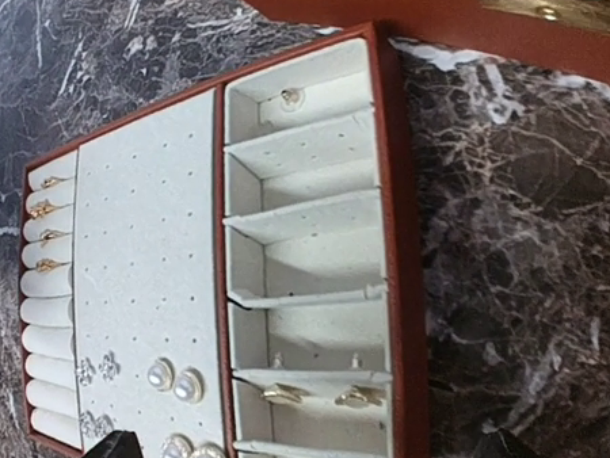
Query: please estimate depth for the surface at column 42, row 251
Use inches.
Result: 8.4 inches
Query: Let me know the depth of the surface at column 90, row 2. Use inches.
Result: 10.5 inches
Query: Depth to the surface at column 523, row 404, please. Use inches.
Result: 4.6 inches
